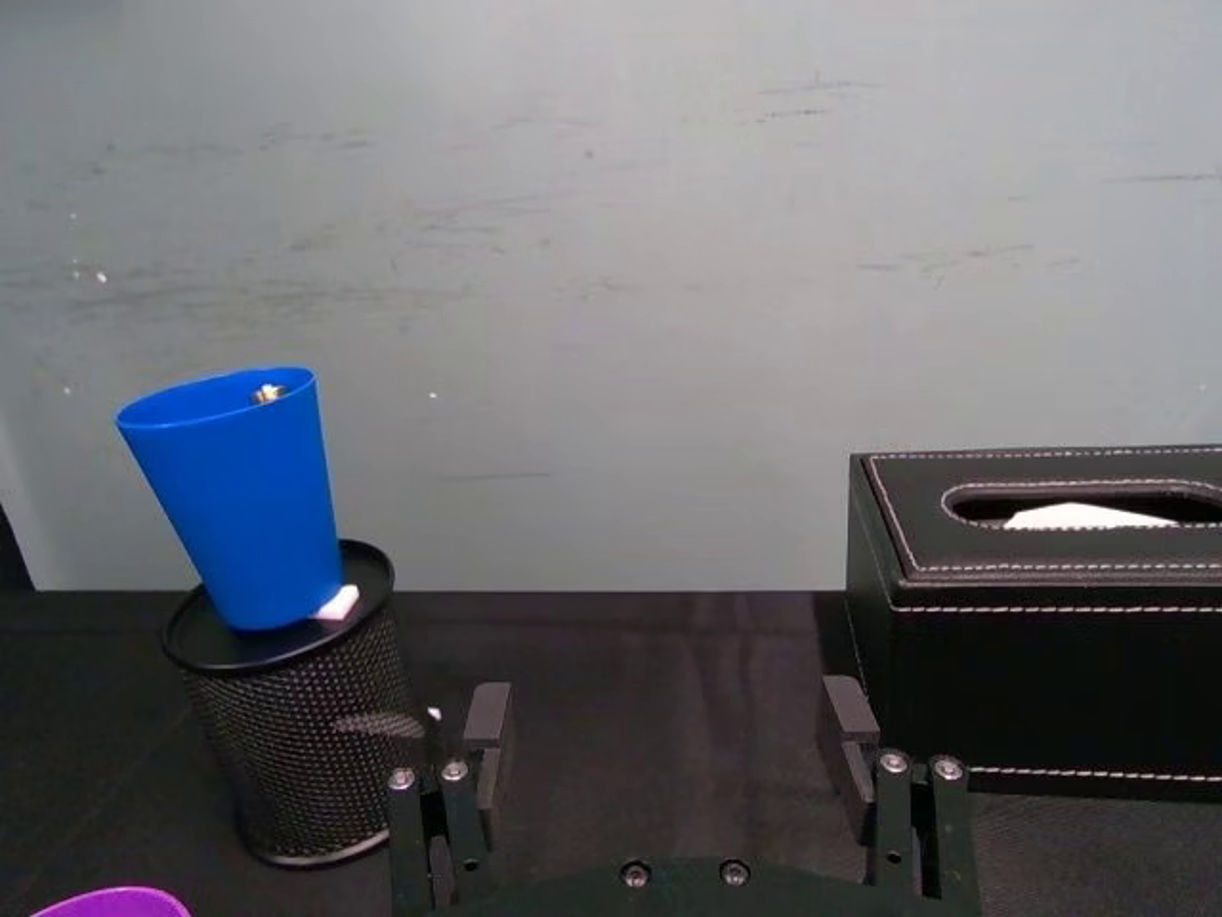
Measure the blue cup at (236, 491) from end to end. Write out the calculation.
Physical span ~ 9.4 cm
Edges: (211, 378), (267, 626)
Apparent span = sqrt((267 - 211)**2 + (626 - 378)**2) = 254 px
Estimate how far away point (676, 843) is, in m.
0.280
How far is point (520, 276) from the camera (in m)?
0.695
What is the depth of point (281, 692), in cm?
25.2
